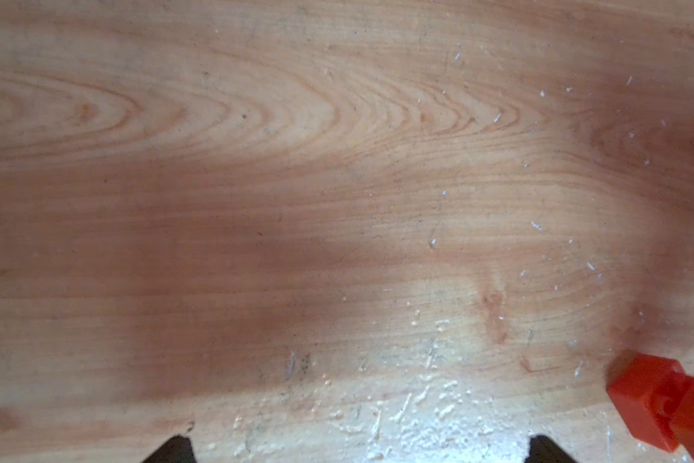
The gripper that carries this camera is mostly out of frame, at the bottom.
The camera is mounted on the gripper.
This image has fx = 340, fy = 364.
Measured at the fingertips, my distance to the red bricks located at 683,409 is 0.17 m.
